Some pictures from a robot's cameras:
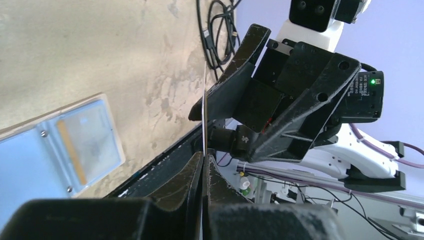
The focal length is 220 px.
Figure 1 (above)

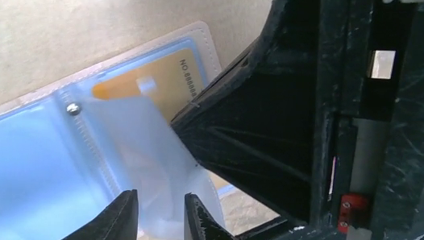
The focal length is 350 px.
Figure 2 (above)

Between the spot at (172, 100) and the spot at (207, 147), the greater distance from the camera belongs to the spot at (172, 100).
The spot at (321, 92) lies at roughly 4 inches from the camera.
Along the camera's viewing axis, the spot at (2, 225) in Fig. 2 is 7 inches out.
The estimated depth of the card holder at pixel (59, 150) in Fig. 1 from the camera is 9 inches.
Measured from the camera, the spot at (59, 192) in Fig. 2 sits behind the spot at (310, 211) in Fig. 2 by 2 inches.
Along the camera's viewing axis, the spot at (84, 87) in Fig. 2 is 7 inches out.
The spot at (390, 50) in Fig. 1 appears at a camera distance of 23 inches.
